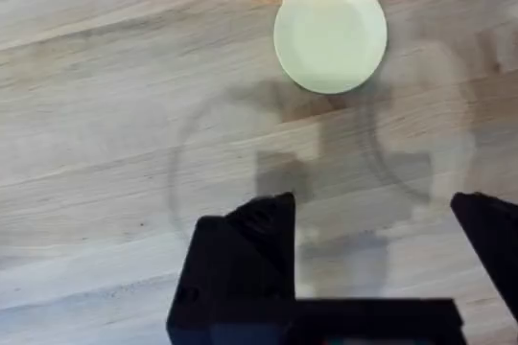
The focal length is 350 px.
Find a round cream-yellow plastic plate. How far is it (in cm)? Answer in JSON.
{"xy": [330, 32], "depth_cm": 35.9}
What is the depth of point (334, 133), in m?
0.377
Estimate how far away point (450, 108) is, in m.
0.373
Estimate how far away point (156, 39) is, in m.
0.363
